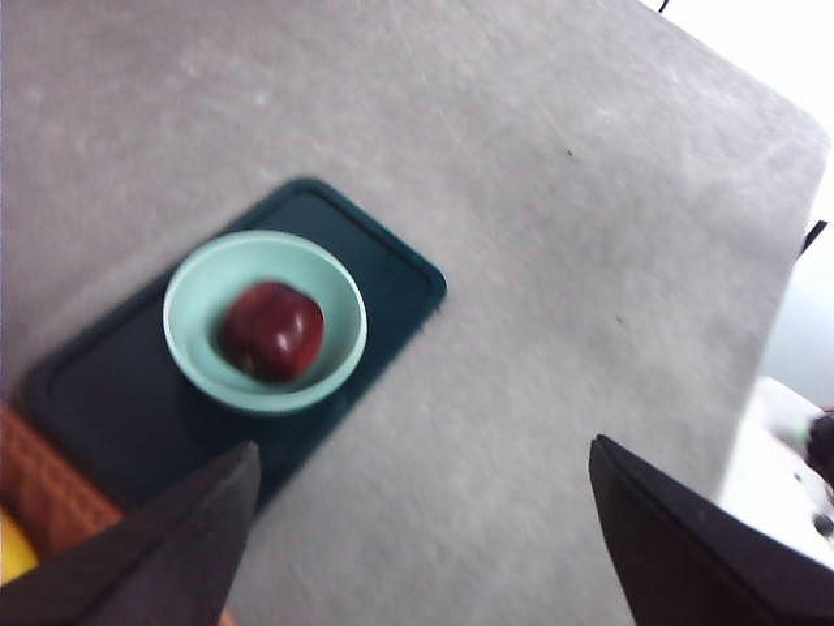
Prompt: Depth estimate for the plum, please. Report lengths in cm. Return JSON.
Response: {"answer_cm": 37.2}

Prompt: How much is the width of the plum? Report lengths in cm. Return JSON.
Response: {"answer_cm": 6.4}

